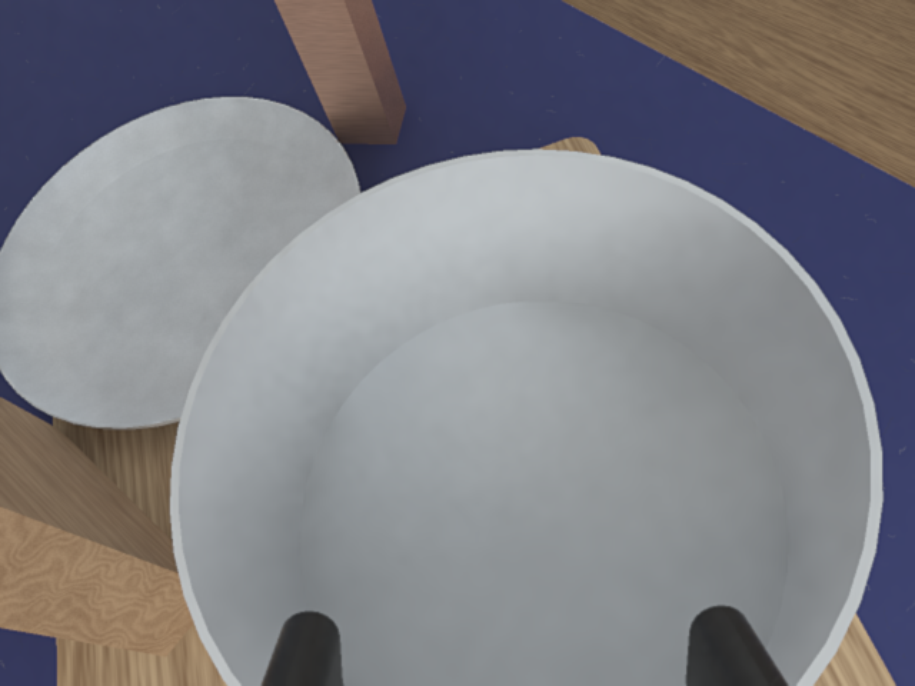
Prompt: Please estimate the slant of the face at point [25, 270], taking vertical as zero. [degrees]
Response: 65

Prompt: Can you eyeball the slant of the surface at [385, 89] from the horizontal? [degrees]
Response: 90

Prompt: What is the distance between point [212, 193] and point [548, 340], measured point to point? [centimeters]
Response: 25.6

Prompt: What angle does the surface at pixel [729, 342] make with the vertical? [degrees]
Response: 0

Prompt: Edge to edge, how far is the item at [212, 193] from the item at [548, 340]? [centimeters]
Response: 3.5

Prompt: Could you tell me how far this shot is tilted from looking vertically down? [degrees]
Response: 30

